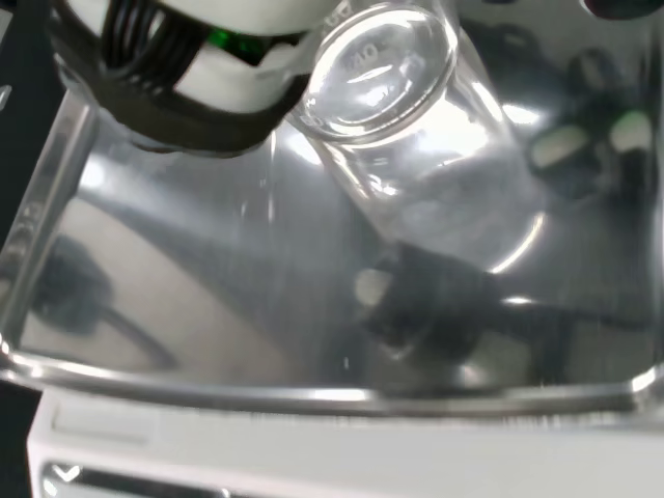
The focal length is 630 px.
Which is further into the scene, the surface at (125, 469) or the surface at (432, 398)? Answer: the surface at (125, 469)
Which is further into the scene, the surface at (634, 472) or the surface at (343, 278)? Answer: the surface at (343, 278)
Which is further into the scene, the surface at (349, 468) or the steel pan at (208, 312)? Answer: the steel pan at (208, 312)
Which is further into the scene, the surface at (246, 382) or the surface at (139, 412)? Answer: the surface at (139, 412)
I want to know how far the steel pan at (208, 312) is from the surface at (139, 412). Answer: 1.5 inches
Between the surface at (343, 278) and the surface at (125, 469), what's the distance? Answer: 3.2 inches
Please give distance of the surface at (349, 468) from the surface at (432, 398). Answer: 1.1 inches
